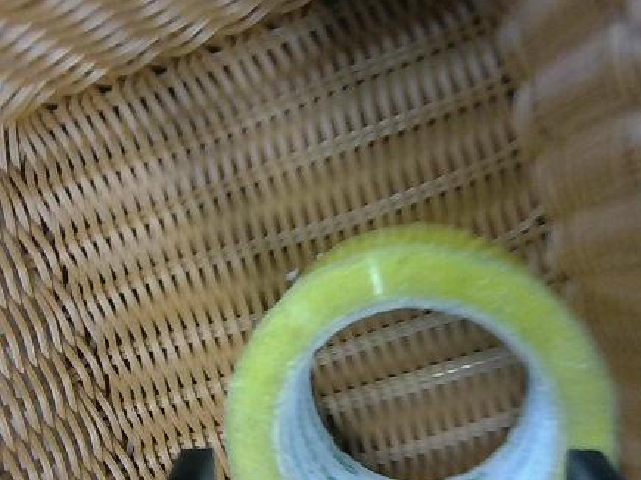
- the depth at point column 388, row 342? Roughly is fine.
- ~266 mm
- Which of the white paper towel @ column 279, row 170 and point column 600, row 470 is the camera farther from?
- Not found
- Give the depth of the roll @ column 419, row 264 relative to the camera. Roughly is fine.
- ~204 mm
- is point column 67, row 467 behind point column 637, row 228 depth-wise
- Yes
